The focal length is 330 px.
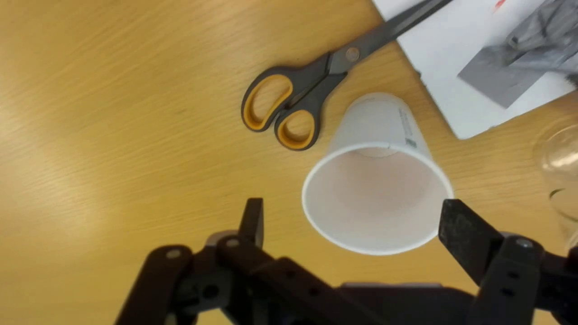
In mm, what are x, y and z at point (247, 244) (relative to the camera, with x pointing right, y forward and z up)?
(-15, 114, -28)

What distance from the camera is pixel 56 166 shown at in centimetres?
43.3

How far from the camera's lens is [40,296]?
0.677 m

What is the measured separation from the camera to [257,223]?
0.131 m

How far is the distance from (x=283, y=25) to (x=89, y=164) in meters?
0.309

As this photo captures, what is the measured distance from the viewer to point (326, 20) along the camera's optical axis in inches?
9.96

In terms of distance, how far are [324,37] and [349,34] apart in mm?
20

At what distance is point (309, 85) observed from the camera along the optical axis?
27.8 centimetres

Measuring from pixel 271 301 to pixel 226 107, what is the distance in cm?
25.3

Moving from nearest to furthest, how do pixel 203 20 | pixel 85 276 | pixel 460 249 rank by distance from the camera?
pixel 460 249 < pixel 203 20 < pixel 85 276

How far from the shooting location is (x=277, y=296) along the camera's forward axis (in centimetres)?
8.4

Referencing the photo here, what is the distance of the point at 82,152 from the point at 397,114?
373 millimetres

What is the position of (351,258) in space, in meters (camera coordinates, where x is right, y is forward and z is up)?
(0.073, 0.394, -0.112)

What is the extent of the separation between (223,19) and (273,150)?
127 millimetres

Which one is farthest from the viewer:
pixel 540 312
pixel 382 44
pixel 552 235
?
pixel 540 312

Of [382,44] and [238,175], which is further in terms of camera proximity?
[238,175]

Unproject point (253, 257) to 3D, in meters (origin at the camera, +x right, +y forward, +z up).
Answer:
(-0.012, 0.106, -0.030)

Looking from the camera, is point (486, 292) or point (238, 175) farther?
point (238, 175)

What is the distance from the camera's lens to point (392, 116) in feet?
0.716

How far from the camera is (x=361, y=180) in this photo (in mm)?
272

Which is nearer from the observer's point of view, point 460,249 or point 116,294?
point 460,249

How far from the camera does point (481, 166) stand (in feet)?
0.954

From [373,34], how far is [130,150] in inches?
11.53
